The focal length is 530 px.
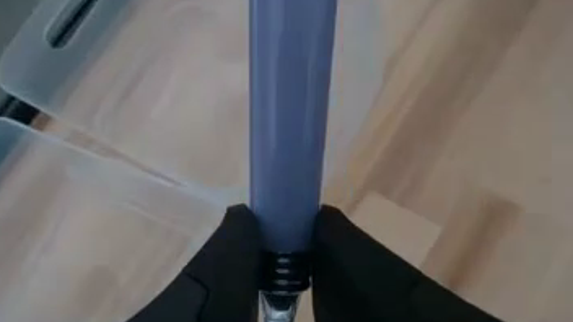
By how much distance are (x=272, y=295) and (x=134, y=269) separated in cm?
21.7

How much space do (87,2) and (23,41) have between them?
0.056 meters

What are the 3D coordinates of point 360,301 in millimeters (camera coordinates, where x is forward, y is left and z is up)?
(74, -10, -19)

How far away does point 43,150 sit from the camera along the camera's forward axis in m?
0.358

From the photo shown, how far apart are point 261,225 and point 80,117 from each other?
29.9 cm

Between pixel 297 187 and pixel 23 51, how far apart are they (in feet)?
0.893

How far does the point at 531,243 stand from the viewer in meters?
0.242

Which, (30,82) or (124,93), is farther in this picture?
(124,93)

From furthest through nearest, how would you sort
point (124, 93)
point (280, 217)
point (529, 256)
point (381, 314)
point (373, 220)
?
point (124, 93) → point (373, 220) → point (529, 256) → point (280, 217) → point (381, 314)

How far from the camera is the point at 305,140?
91 millimetres

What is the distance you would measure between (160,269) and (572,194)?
8.18 inches

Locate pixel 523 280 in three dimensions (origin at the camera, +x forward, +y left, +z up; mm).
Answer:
(237, -101, -52)

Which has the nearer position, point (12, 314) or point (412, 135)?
point (412, 135)

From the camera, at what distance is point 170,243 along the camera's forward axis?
11.68 inches

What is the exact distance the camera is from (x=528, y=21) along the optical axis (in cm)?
28.7

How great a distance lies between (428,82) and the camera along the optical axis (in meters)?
0.290

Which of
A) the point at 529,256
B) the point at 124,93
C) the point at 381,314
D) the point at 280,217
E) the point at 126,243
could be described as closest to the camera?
the point at 381,314

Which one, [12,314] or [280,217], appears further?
[12,314]

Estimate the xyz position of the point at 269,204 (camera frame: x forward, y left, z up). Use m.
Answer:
(0.096, 0.003, -0.008)

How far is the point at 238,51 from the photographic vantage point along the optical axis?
34.0 cm

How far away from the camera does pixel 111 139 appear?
343 millimetres

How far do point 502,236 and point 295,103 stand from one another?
0.626ft

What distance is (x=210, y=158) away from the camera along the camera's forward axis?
1.023ft
